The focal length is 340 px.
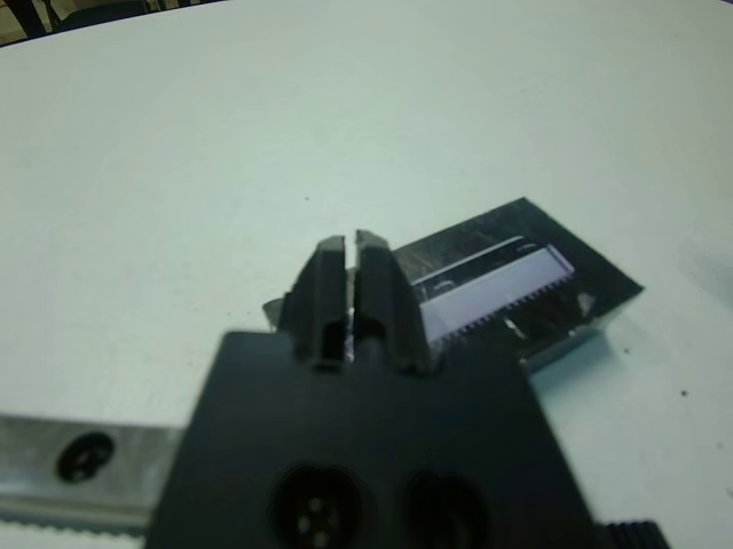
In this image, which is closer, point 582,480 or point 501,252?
point 582,480

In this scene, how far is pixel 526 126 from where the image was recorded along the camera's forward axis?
0.622 ft

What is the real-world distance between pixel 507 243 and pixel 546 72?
0.19 metres

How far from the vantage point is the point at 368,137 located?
18.5 cm

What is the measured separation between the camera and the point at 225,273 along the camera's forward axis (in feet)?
0.44

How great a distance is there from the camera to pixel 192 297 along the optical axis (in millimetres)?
127

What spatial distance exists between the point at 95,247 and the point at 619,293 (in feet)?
0.64

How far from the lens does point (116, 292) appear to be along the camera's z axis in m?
0.13

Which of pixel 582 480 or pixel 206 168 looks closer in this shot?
pixel 582 480

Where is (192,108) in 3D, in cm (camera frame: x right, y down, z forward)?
(-9.4, -10.3, 20.6)

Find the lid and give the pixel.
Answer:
(494, 289)

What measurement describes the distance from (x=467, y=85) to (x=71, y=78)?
27.4cm

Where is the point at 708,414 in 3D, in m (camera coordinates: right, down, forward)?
(0.109, 0.042, 0.097)

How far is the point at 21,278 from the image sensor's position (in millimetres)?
134

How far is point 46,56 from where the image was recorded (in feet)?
0.85

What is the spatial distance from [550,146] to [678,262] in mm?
82

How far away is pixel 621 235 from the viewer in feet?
0.46

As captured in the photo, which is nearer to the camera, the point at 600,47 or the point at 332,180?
the point at 332,180
